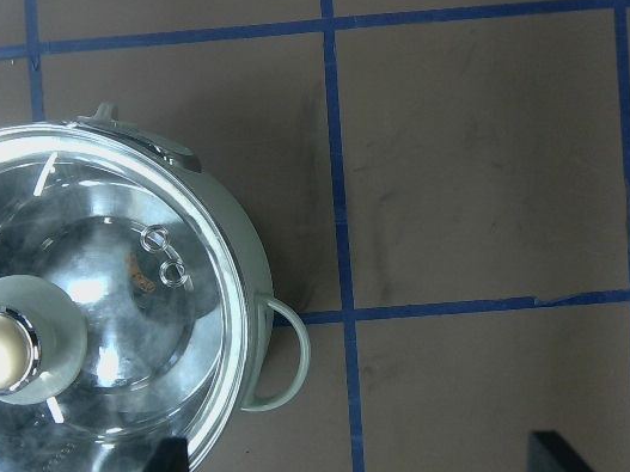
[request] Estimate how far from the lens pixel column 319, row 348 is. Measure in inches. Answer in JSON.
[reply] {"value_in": 18.1}
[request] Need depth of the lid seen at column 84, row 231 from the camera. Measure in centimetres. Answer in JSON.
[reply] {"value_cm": 36.8}
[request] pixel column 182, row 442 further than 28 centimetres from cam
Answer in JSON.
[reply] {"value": false}
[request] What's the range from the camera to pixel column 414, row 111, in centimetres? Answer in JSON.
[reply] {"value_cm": 45.1}
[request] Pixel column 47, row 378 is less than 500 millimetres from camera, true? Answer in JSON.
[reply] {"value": true}
